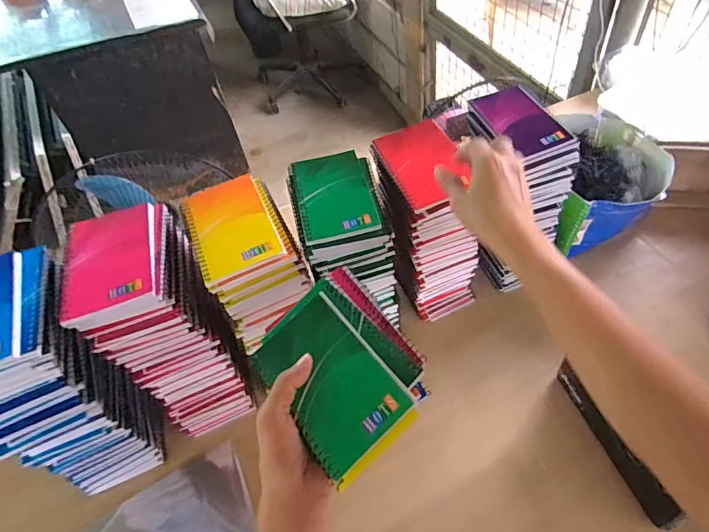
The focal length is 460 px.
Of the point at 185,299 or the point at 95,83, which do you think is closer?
the point at 185,299

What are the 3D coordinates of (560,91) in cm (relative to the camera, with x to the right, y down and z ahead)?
(65.9, -55.8, 134.8)

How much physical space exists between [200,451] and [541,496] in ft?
1.491

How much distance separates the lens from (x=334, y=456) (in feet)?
1.223

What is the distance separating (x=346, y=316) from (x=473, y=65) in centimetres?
169.8

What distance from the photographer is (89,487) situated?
0.641 meters

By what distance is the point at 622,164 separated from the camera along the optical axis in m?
0.756

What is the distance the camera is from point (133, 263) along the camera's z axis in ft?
1.629

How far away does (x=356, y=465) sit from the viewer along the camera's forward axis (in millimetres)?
371

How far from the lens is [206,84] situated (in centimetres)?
209.9

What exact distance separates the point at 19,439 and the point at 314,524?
13.64 inches

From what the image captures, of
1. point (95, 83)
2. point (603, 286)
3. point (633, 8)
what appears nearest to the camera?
point (603, 286)

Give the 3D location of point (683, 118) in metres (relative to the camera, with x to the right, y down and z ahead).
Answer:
(0.836, -0.374, 1.042)

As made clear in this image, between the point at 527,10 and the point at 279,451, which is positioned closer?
the point at 279,451

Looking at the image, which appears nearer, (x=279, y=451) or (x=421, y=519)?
(x=279, y=451)

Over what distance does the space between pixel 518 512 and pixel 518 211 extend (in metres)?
0.403

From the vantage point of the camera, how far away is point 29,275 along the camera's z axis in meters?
0.511

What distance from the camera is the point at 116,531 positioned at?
65.2cm

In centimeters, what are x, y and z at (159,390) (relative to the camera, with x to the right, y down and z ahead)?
(-22.1, 14.0, 58.7)

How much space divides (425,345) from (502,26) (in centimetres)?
135.5

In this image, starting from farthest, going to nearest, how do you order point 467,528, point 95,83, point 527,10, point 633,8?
point 95,83 → point 527,10 → point 633,8 → point 467,528

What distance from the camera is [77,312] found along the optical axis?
46.7 centimetres

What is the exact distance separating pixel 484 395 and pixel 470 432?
50 mm
